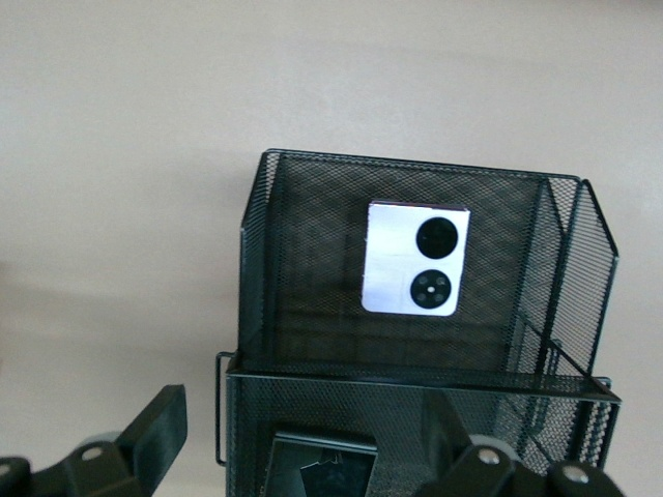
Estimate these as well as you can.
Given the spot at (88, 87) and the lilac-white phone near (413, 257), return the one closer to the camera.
lilac-white phone near (413, 257)
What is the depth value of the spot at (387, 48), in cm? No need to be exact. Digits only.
35
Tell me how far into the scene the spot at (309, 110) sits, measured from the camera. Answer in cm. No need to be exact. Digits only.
36
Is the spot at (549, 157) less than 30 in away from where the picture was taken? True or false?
true
